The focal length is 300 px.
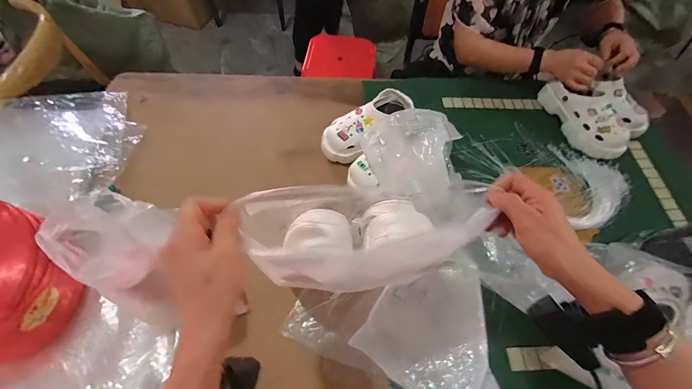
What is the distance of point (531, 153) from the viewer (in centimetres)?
85.0

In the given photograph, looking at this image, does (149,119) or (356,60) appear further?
(356,60)

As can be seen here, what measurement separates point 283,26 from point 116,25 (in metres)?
1.224

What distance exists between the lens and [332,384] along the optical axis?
54.8 cm

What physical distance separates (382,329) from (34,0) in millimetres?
1379

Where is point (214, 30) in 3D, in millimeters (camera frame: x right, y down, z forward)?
(-956, -1192, 2213)

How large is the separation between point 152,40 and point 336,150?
1.196 metres

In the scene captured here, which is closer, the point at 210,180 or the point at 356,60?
the point at 210,180

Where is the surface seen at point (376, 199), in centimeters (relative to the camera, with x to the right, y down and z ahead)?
(6.7, 1.0, 66.7)

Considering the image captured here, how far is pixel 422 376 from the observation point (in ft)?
1.754

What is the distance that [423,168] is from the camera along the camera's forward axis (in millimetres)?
633

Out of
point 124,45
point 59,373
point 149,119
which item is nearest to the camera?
point 59,373

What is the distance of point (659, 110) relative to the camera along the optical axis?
104.2 centimetres

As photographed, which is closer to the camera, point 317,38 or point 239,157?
point 239,157

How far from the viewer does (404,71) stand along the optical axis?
4.555 feet

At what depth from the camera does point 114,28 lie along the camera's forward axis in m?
1.188

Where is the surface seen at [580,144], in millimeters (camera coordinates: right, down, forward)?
(653, -140, 844)

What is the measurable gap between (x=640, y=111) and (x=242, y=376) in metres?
1.173

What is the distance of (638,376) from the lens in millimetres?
266

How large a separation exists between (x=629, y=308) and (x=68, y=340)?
795 mm

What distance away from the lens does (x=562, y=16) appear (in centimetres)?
100.4

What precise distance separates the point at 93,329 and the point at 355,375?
1.564 feet

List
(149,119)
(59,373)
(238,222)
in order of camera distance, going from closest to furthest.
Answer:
(238,222) → (59,373) → (149,119)
